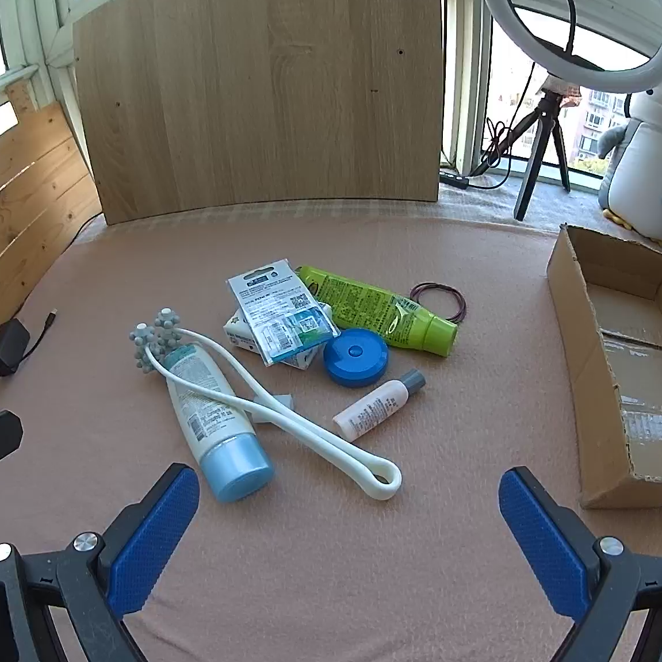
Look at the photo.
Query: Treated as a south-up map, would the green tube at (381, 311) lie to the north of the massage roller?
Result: no
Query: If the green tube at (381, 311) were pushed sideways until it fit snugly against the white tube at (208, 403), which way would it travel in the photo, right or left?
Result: left
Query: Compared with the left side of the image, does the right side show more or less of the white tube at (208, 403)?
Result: less
